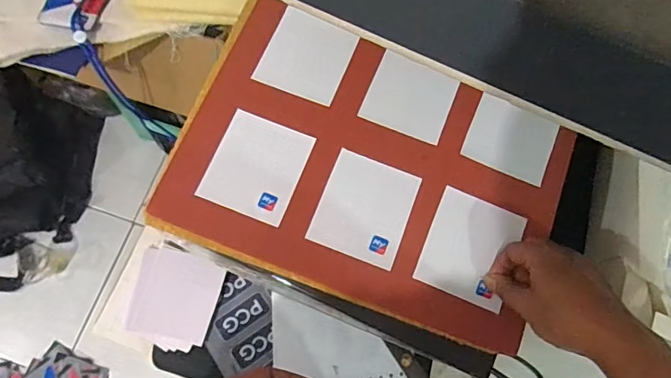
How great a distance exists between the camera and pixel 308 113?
1.654ft

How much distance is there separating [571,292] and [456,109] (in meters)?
0.228

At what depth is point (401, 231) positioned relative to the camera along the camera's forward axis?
0.470 metres

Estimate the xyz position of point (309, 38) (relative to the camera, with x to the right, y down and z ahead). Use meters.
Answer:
(-0.028, -0.165, 0.523)

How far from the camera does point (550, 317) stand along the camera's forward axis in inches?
14.46

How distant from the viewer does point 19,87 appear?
120.6cm

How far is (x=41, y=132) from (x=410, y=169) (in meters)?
1.104

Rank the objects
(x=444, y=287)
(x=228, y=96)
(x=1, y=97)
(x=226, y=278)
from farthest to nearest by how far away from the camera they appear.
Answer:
1. (x=1, y=97)
2. (x=226, y=278)
3. (x=228, y=96)
4. (x=444, y=287)

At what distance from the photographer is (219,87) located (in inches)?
20.15

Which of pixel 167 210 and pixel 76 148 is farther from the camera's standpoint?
pixel 76 148

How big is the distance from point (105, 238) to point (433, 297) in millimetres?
1053

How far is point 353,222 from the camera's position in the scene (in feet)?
1.555

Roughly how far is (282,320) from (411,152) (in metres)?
0.264

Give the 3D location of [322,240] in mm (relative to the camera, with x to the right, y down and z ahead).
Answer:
(-12, 50, 471)

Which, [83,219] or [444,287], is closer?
[444,287]

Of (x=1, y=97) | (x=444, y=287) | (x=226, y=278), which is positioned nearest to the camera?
(x=444, y=287)

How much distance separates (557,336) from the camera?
36.1 centimetres

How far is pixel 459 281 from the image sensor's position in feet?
1.498

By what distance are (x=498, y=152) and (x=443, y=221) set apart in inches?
3.90

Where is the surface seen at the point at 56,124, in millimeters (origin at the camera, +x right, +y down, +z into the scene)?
(-698, -162, 1245)

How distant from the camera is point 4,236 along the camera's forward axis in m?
1.230

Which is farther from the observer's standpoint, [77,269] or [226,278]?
[77,269]
